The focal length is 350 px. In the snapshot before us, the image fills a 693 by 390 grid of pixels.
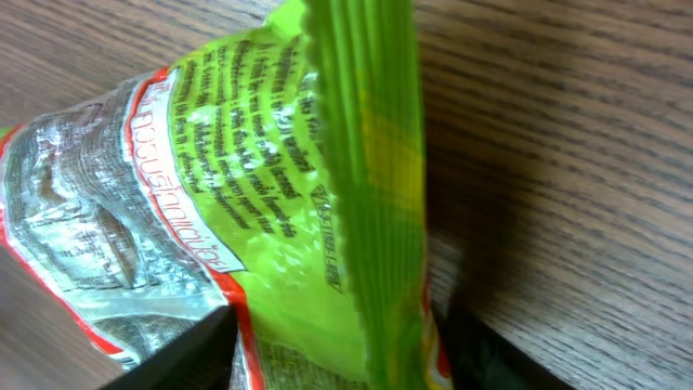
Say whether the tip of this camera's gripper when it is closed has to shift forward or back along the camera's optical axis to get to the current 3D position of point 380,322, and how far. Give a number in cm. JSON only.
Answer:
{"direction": "back", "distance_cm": 2.8}

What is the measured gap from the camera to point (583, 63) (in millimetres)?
66

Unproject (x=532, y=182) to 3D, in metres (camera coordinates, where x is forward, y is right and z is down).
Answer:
(0.076, 0.041, -0.002)

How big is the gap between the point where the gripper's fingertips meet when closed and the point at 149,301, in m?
0.05

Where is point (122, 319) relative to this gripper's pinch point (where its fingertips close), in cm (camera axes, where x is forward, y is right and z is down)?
(0.9, -6.6, 0.3)

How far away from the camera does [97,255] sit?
0.09 meters

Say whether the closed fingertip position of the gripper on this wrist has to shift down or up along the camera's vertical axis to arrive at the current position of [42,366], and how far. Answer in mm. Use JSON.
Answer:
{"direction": "down", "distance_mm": 84}

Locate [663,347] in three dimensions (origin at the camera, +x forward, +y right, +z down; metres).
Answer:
(0.078, 0.071, 0.034)

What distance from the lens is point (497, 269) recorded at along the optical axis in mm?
86

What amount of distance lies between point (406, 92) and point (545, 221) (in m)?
0.04

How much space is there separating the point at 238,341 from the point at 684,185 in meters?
0.10

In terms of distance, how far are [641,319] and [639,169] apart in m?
0.04

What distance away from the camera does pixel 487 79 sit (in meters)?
0.07

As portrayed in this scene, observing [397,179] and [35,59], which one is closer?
[397,179]

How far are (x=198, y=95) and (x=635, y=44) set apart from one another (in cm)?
8.0

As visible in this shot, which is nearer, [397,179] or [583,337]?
[397,179]

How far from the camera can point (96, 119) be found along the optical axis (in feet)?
0.27

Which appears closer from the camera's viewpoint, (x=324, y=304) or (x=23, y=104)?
(x=324, y=304)

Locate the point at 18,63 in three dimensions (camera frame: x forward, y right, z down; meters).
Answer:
(0.133, -0.123, -0.050)

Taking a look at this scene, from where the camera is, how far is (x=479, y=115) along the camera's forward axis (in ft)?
0.25

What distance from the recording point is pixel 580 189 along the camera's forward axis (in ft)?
0.24

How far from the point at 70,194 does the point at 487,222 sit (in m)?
0.10

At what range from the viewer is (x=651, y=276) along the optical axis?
0.07 meters

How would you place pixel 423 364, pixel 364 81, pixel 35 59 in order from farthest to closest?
pixel 35 59, pixel 423 364, pixel 364 81

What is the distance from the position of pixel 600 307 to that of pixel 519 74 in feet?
0.18

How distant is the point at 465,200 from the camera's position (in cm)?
8.4

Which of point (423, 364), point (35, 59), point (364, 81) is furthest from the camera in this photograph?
point (35, 59)
